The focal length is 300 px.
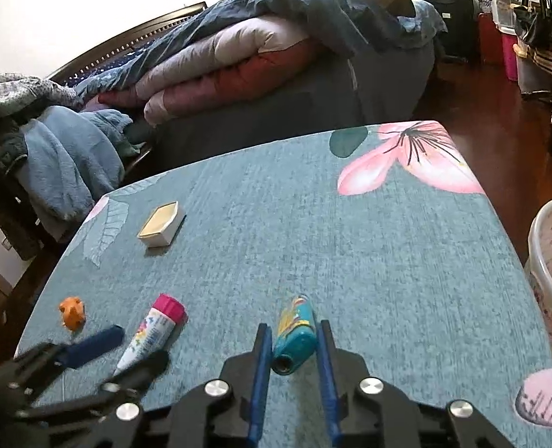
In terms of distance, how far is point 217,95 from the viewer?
0.605 metres

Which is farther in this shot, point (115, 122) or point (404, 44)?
point (404, 44)

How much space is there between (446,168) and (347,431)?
260 mm

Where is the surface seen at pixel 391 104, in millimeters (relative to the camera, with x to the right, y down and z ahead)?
(360, -391, 838)

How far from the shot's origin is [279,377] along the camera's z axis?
157mm

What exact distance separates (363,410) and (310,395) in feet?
0.307

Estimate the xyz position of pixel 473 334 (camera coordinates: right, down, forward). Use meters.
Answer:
(0.114, 0.061, 0.133)

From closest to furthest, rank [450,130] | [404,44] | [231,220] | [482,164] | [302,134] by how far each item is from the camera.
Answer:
[231,220] < [302,134] < [404,44] < [482,164] < [450,130]

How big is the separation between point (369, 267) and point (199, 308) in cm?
13.2

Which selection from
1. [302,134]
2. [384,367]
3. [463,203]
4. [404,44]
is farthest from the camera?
[404,44]

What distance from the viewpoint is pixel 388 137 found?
31.2cm

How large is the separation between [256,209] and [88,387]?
235 mm

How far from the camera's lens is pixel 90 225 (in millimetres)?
428

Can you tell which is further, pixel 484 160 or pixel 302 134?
pixel 484 160

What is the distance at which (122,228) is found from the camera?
367 millimetres

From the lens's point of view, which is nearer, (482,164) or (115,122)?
(115,122)

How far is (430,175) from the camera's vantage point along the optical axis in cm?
24.4

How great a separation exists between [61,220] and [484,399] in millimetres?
857

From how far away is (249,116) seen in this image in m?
0.615

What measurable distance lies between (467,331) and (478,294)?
0.093ft

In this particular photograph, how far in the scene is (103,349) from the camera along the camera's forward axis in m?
0.185

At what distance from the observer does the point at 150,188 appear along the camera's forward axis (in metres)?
0.427

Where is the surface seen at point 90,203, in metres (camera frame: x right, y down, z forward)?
(-0.473, -0.063, 0.644)
